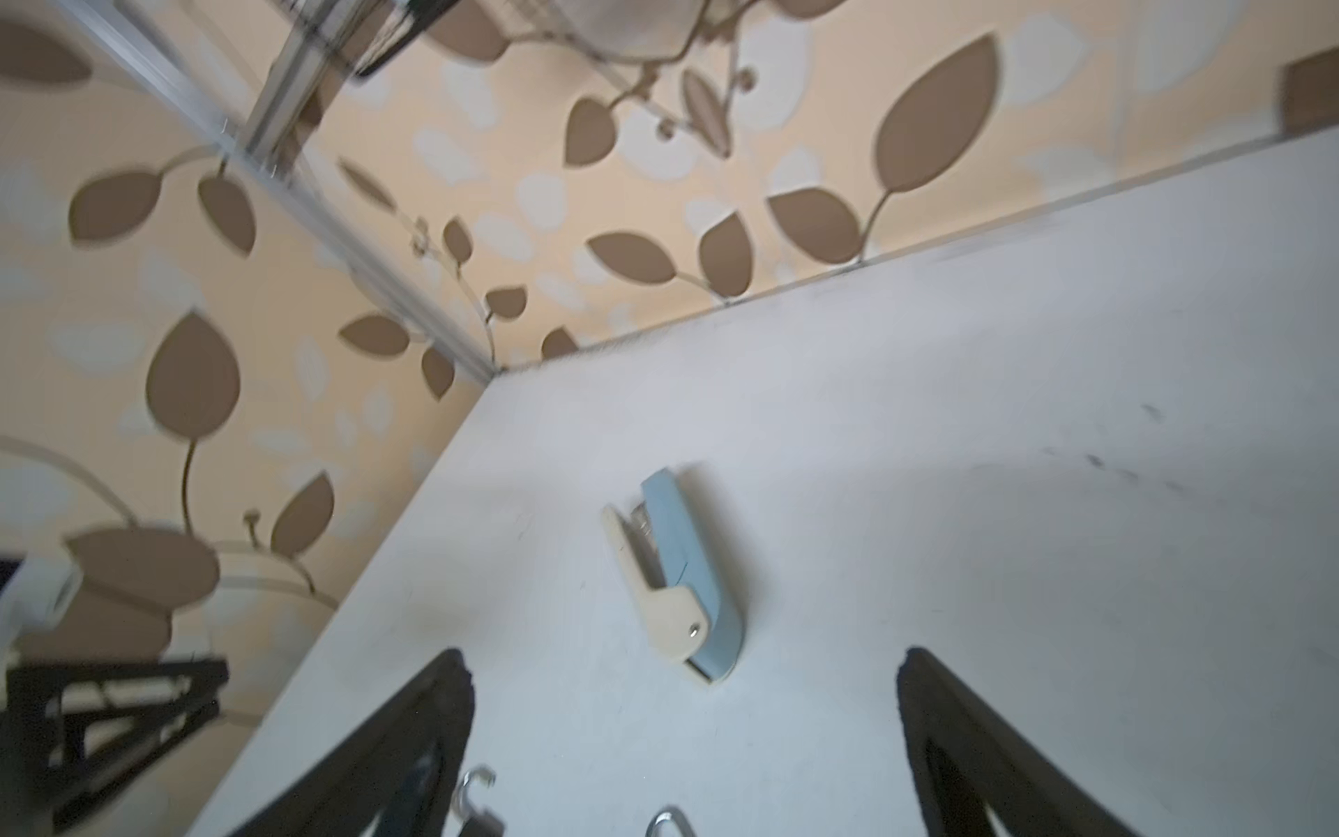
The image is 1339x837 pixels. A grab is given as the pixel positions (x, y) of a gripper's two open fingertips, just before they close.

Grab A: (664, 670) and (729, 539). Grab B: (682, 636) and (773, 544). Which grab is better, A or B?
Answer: A

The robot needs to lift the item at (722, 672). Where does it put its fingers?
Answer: [[636, 615], [730, 529]]

